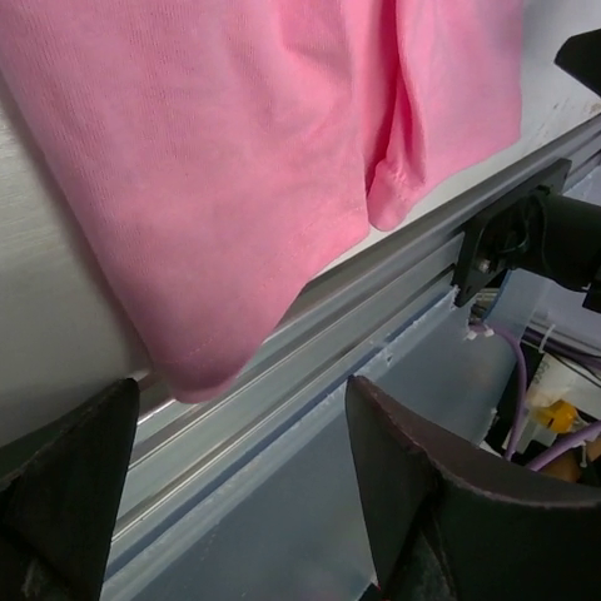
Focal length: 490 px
[request] For this frame, decide whether the end effector is aligned with the pink cloth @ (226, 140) to within 3 centimetres.
[reply] Nope
[request] Robot, how far forward along the tool axis is the pink cloth from your fingertips? Measure in centimeters. Tell me briefly.
[reply] Something like 3 centimetres.
